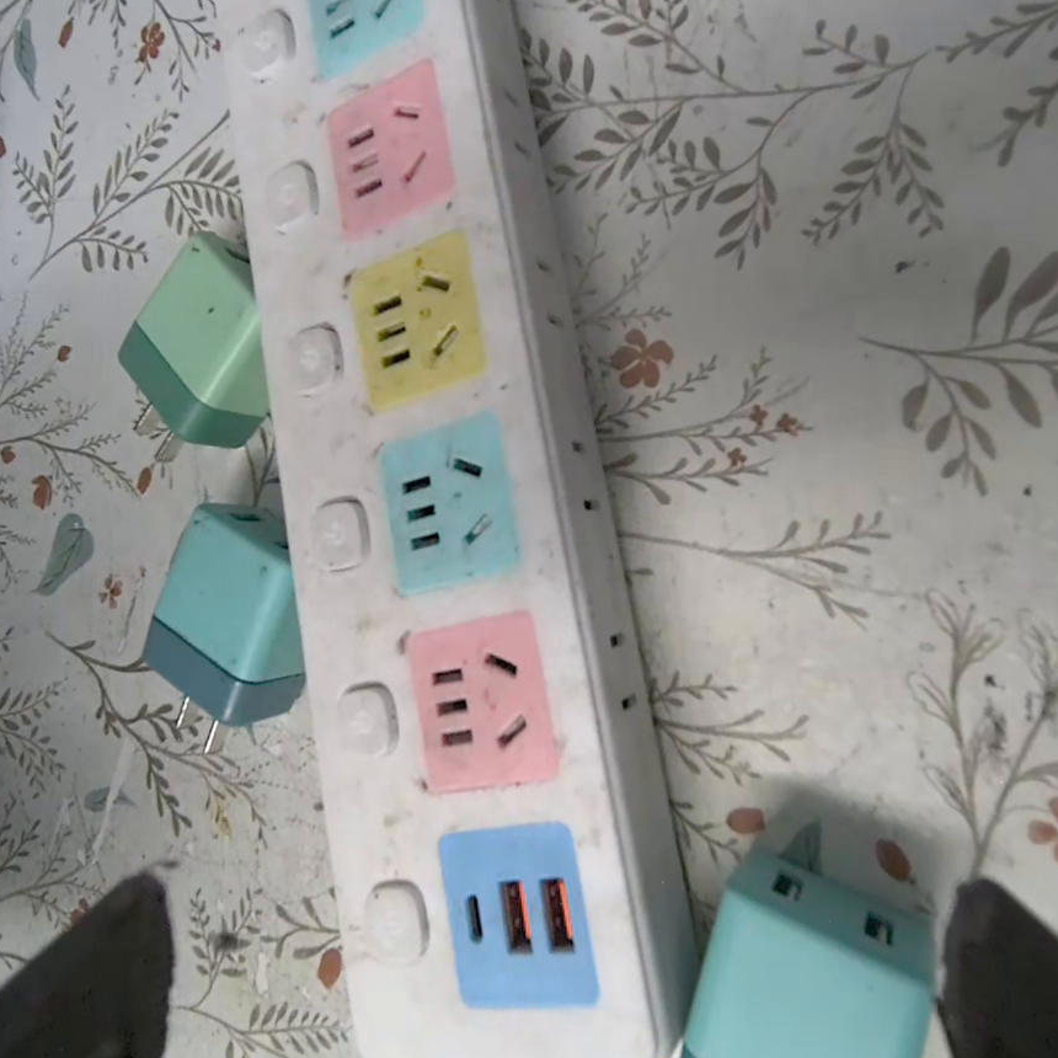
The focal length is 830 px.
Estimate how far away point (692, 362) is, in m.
0.199
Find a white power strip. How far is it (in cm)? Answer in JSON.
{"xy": [517, 918], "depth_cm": 17.9}
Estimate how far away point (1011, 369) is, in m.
0.170
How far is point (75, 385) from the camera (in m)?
0.294
